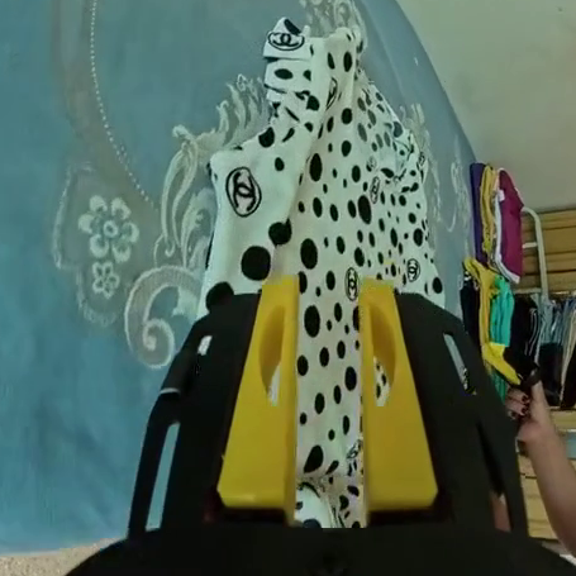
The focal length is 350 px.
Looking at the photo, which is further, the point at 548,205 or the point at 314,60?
the point at 548,205

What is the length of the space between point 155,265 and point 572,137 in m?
1.37

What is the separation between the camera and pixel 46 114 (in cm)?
14.1

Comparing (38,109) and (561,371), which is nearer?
(38,109)

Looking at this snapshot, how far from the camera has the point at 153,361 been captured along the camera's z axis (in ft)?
0.60

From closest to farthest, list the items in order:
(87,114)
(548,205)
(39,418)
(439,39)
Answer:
(39,418), (87,114), (439,39), (548,205)

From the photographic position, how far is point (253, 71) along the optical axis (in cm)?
26.4

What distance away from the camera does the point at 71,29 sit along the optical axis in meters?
0.15

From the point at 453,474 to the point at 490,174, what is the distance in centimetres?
115.5

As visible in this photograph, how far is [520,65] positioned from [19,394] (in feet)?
3.69

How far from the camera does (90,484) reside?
144 millimetres

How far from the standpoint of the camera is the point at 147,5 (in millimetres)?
184

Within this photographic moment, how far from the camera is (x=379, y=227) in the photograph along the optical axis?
0.39 metres

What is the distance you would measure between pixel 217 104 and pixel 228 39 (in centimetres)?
6.7

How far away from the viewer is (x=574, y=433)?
117.3 centimetres

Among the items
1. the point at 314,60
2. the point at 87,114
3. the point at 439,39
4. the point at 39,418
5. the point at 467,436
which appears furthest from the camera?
the point at 439,39

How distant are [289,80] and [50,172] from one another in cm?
20.7

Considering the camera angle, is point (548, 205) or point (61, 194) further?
point (548, 205)

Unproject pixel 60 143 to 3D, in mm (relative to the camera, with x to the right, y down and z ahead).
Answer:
(-113, -70, 148)

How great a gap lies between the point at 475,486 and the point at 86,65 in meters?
0.24

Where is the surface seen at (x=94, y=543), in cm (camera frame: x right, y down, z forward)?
(-10.4, 12.9, 14.1)

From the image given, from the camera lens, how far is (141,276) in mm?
182

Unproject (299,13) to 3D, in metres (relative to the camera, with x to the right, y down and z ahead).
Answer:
(0.004, -0.302, 0.323)
